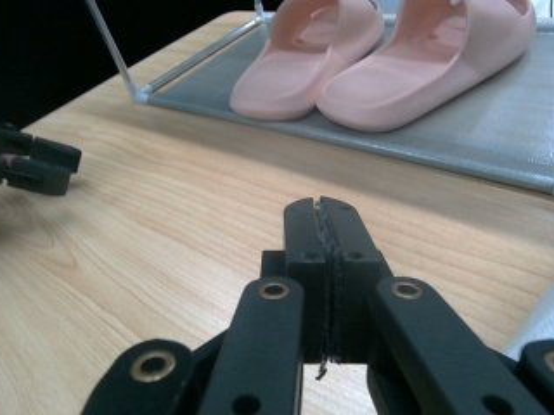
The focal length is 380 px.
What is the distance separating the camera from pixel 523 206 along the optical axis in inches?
9.24

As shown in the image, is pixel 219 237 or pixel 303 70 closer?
pixel 219 237

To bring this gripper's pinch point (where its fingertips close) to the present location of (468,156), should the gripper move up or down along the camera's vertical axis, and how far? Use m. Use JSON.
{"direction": "up", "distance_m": 0.044}

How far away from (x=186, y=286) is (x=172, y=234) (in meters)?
0.053

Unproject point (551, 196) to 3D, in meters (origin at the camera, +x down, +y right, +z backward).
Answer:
(-0.007, 0.176, -0.236)

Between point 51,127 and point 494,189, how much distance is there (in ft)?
1.618

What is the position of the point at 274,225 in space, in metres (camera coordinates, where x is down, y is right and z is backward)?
(0.013, -0.002, -0.271)

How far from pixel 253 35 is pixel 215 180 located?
326 mm

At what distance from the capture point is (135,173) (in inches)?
14.07

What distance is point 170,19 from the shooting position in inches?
47.64

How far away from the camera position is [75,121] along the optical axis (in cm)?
47.1

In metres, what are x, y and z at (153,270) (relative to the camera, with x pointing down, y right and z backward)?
(0.044, -0.086, -0.264)

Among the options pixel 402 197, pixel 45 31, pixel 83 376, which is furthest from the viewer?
pixel 45 31

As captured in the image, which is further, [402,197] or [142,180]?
[142,180]

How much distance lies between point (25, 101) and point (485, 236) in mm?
1220

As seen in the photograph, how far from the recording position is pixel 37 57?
3.431ft

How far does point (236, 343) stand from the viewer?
0.189 feet

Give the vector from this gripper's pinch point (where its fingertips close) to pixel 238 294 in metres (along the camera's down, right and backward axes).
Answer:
(0.048, -0.035, -0.122)

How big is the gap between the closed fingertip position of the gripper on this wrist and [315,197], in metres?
0.172

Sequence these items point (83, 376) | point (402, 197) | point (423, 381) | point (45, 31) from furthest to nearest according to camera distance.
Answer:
point (45, 31) > point (402, 197) > point (83, 376) > point (423, 381)

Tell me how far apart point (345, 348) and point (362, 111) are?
25.3cm

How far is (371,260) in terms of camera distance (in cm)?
7.9

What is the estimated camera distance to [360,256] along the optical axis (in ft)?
0.265

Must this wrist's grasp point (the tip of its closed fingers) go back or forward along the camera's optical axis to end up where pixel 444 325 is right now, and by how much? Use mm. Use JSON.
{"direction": "back", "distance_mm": 52}

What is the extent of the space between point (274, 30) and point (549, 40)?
281mm

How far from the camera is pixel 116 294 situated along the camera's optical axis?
0.255 meters

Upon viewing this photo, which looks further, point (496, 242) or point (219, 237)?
point (219, 237)
